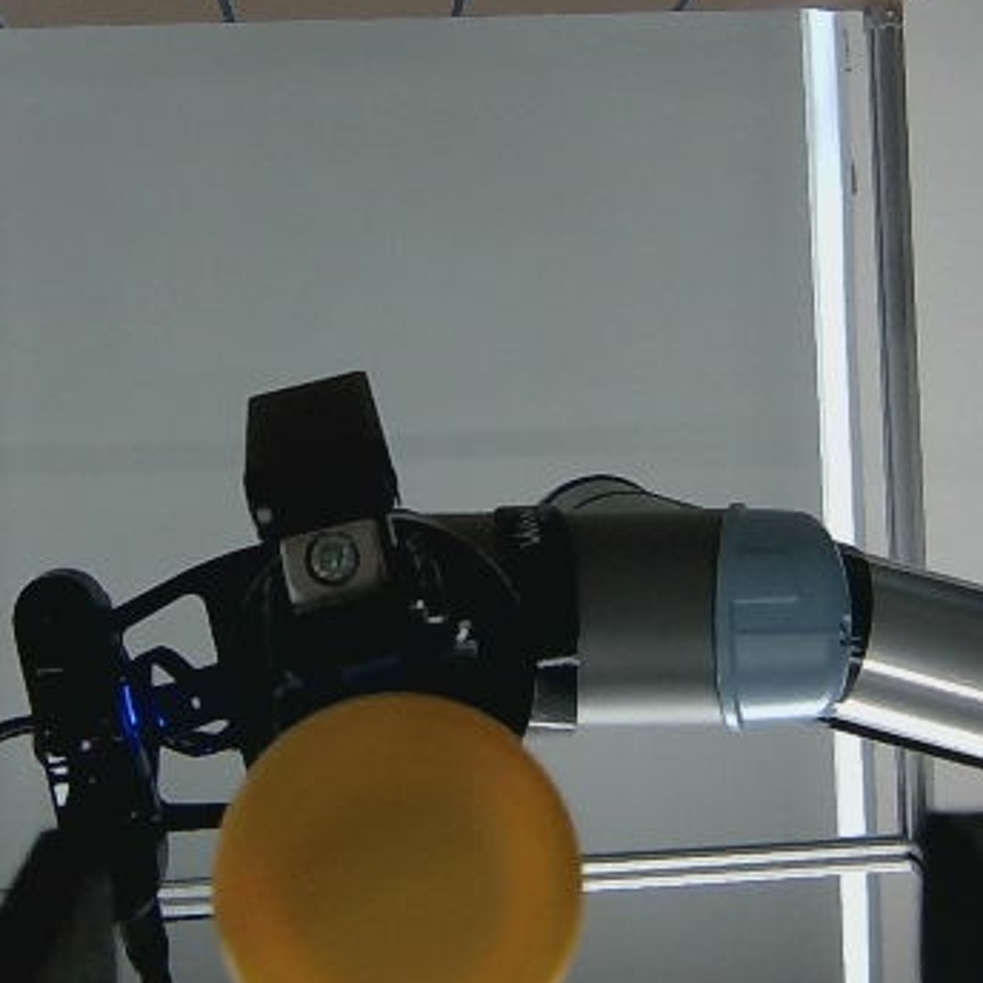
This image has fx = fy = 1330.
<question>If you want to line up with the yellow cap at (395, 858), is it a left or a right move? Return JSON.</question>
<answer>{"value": "left"}</answer>
